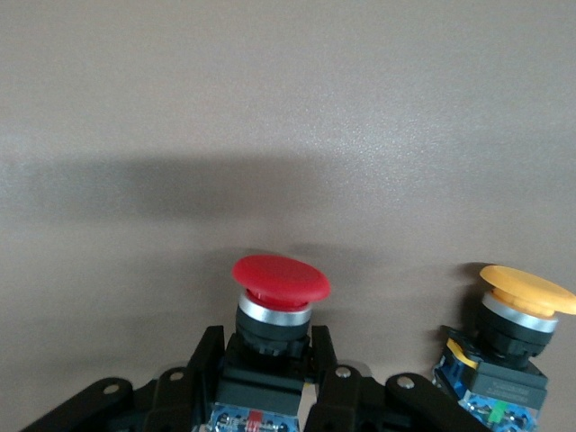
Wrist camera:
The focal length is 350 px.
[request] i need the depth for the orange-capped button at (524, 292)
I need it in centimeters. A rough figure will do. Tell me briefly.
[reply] The orange-capped button at (524, 292) appears at a camera distance of 14 cm.
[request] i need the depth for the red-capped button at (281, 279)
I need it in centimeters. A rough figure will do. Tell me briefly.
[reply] The red-capped button at (281, 279) appears at a camera distance of 13 cm.
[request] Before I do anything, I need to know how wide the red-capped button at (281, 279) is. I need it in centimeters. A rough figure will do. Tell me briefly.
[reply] To fit around the red-capped button at (281, 279), the fingers should spread 4 cm.
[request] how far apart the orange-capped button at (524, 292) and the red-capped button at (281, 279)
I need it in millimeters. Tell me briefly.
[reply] The distance from the orange-capped button at (524, 292) to the red-capped button at (281, 279) is 101 mm.
